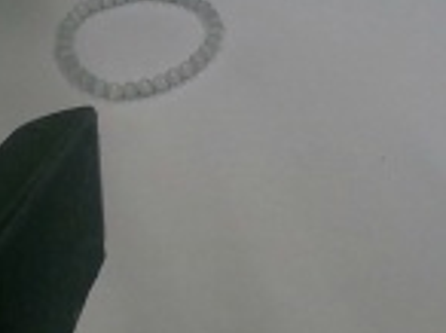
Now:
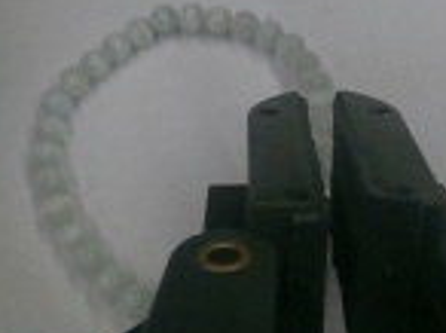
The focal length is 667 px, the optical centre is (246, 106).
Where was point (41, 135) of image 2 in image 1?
[62, 37]
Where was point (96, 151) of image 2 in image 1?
[88, 42]
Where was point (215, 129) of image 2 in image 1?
[145, 35]
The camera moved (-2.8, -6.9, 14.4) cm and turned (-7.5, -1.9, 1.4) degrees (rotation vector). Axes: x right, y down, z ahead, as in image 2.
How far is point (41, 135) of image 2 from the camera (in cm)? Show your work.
In image 1: (62, 37)
Lens distortion: small
Without the rotation = (62, 37) rotated by (7.5, 1.9, -1.4) degrees = (79, -48)
Shift in y = -48 - 135 = -183 px
Pixels from centre = -48 - 106 = -154 px
Depth = (focal length * move down - pixels from centre * move ahead) / shift = (667 * (-6.9) - (-154) * 14.4) / (-183) = (-4602.3 - (-2217.6)) / (-183) = -2384.7 / (-183) = 13.0 cm
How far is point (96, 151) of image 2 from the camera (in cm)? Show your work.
In image 1: (88, 42)
Lens distortion: small
Without the rotation = (88, 42) rotated by (7.5, 1.9, -1.4) degrees = (106, -43)
Shift in y = -43 - 151 = -194 px
Pixels from centre = -43 - 106 = -149 px
Depth = (focal length * move down - pixels from centre * move ahead) / shift = (667 * (-6.9) - (-149) * 14.4) / (-194) = (-4602.3 - (-2145.6)) / (-194) = -2456.7 / (-194) = 12.7 cm
